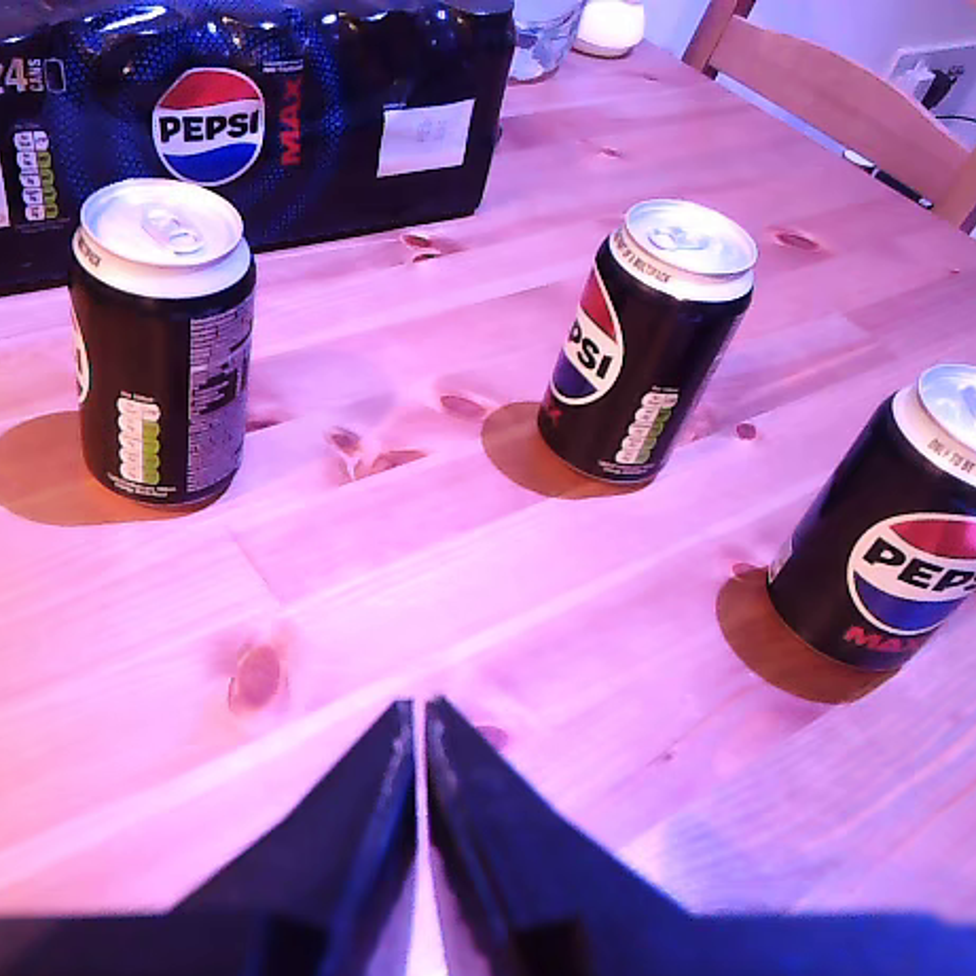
(1) With the gripper camera fixed, should the Pepsi can near (164, 265) be shifted right or left to centre it horizontally?
(1) left
(2) right
Solution: (2)
(2) Is the Pepsi can near (164, 265) small enough across to fit between gripper fingers set to 10 centimeters?
(1) Yes
(2) No
Solution: (1)
